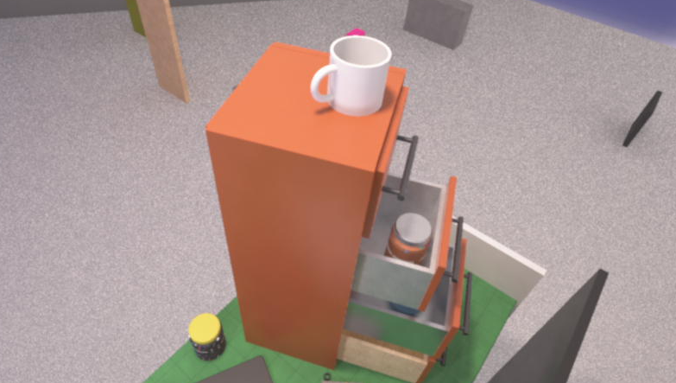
Depth comparison of the jar seen at (207,336) and the mug seen at (355,80): the farther is the jar.
The surface at (563,208) is at a depth of 2.400m.
Of the surface at (112,365) and the surface at (82,218), the camera is closer to the surface at (112,365).
The estimated depth of the surface at (458,238) from the camera is 0.771m.
